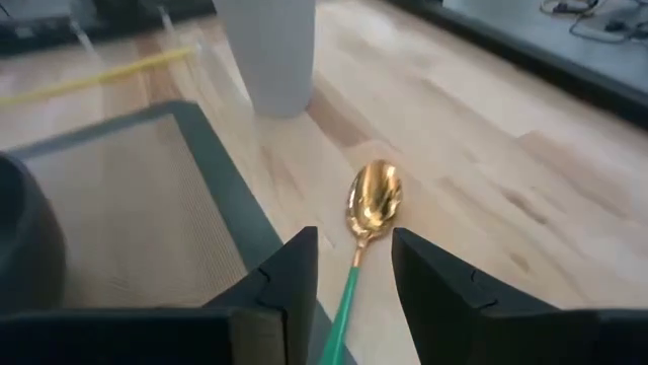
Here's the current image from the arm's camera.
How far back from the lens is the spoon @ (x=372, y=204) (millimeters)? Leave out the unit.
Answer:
208
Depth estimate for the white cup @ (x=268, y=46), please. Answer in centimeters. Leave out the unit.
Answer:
24.0
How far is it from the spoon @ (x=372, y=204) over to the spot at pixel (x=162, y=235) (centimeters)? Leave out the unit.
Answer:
13.5
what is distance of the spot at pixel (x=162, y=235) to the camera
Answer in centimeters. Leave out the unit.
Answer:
20.9
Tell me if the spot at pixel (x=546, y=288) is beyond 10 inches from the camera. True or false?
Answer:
False.
